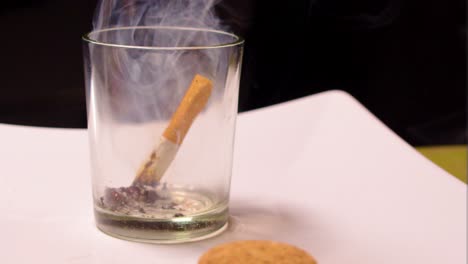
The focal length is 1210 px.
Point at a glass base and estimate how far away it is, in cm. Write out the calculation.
Position in the image: (164, 218)
Edge pixels: (96, 221), (228, 215)
Apparent span = √((228 − 96)² + (221 − 215)²) = 132 px
True span ≈ 5.5 cm
Distance = focal length × true span ÷ apparent span = 1210 × 5.5 ÷ 132 = 50.4 cm
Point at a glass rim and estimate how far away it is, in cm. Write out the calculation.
Position in the image: (168, 48)
Edge pixels: (82, 36), (242, 40)
Apparent span = √((242 − 82)² + (40 − 36)²) = 160 px
True span ≈ 6.7 cm
Distance = focal length × true span ÷ apparent span = 1210 × 6.7 ÷ 160 = 50.7 cm
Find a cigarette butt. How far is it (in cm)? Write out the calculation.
Position in the image: (175, 132)
Edge pixels: (143, 184), (206, 78)
Apparent span = √((206 − 143)² + (184 − 78)²) = 123 px
True span ≈ 5.1 cm
Distance = focal length × true span ÷ apparent span = 1210 × 5.1 ÷ 123 = 50.2 cm
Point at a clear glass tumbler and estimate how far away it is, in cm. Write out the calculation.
Position in the image: (161, 130)
Edge pixels: (161, 26), (161, 242)
Apparent span = 242 − 26 = 216 px
True span ≈ 9.0 cm
Distance = focal length × true span ÷ apparent span = 1210 × 9.0 ÷ 216 = 50.4 cm
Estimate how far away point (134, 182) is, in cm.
50.4
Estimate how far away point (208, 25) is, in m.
0.537
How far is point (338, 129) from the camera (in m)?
0.623
